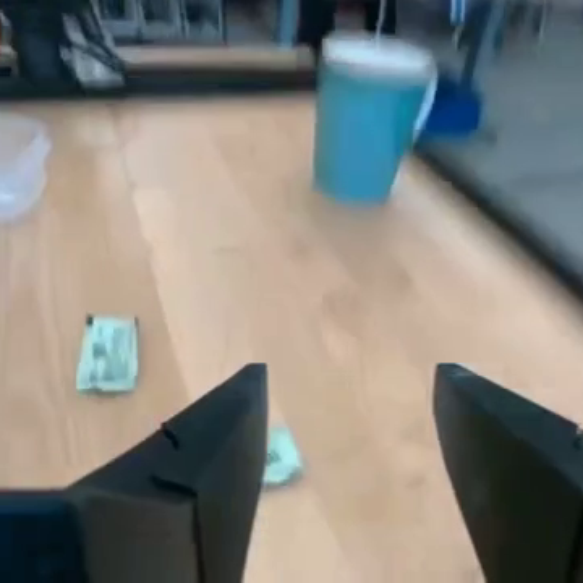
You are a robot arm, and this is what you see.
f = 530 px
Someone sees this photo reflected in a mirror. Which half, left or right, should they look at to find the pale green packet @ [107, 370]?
Right.
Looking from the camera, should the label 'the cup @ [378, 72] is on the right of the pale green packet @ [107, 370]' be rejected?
No.
